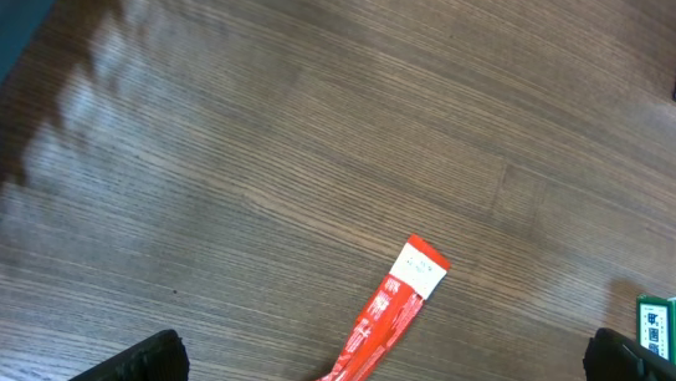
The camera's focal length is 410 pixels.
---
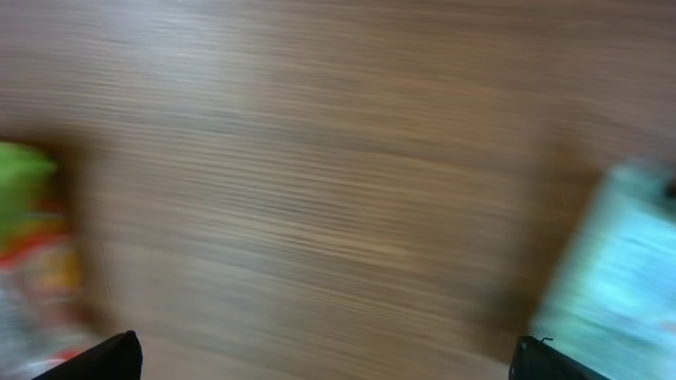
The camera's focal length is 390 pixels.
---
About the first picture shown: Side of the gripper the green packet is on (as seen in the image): right
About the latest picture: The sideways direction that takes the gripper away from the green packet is right.
